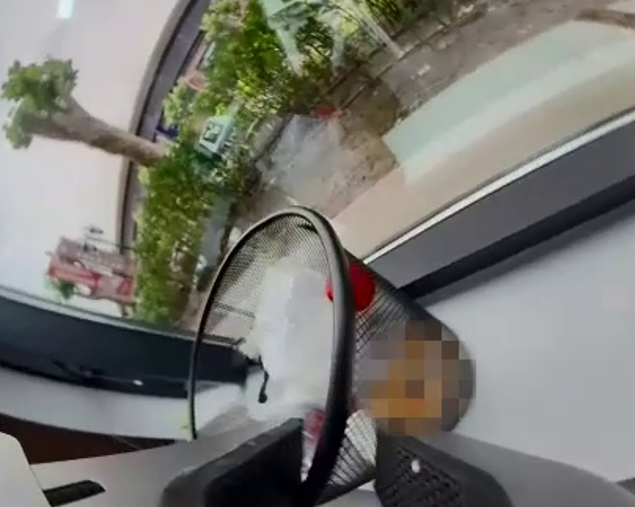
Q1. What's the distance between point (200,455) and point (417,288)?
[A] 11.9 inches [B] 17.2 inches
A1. A

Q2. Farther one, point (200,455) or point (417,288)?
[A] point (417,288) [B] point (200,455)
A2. A

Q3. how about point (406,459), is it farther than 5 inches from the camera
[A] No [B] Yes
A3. A

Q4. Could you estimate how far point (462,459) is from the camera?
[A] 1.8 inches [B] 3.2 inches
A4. A

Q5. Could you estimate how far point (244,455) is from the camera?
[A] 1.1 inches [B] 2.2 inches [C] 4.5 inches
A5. B

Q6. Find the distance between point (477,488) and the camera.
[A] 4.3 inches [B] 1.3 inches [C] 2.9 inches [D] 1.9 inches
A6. B

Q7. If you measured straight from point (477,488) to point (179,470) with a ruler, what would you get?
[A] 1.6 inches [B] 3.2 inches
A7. B

